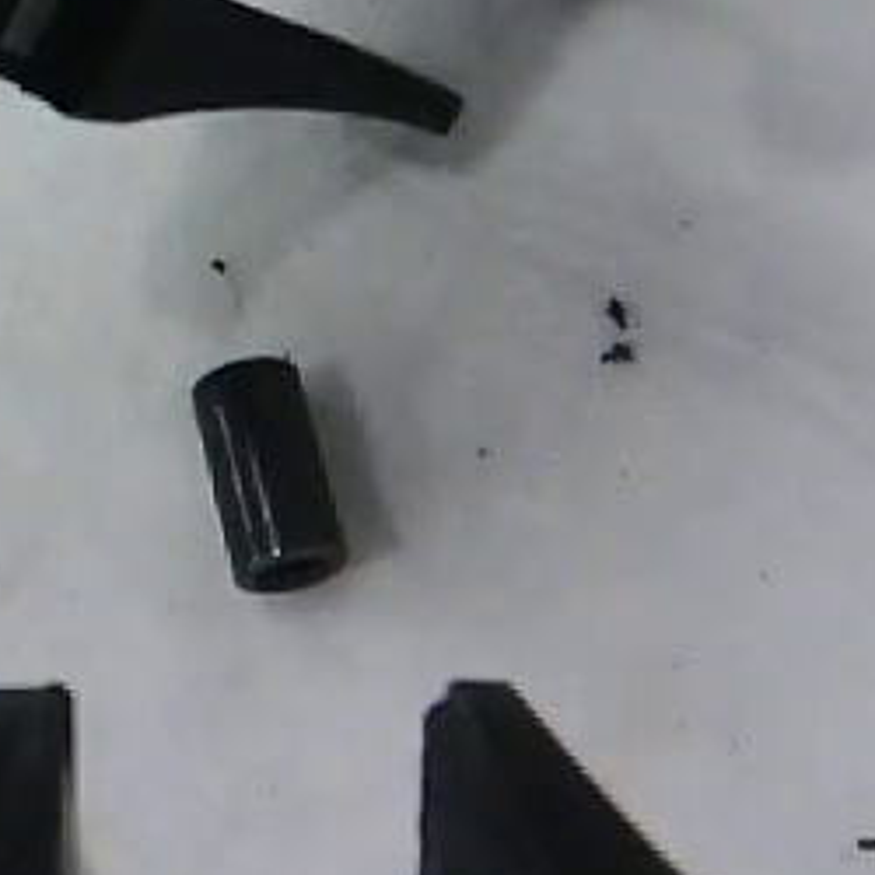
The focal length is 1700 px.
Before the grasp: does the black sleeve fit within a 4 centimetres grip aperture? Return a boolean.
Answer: true
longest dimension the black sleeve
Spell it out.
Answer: four centimetres
